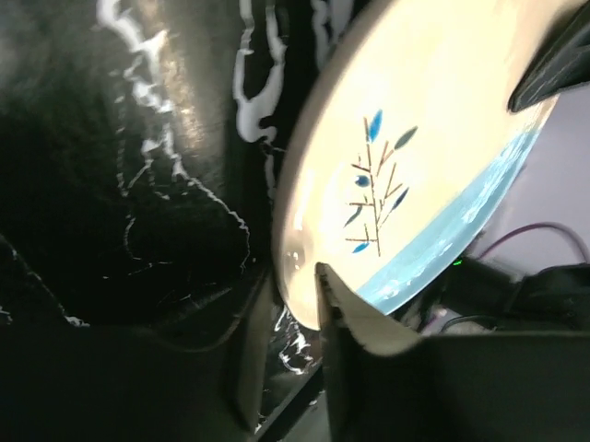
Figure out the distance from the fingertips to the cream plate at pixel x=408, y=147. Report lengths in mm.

85 millimeters.

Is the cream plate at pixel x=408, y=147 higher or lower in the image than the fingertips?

Higher.

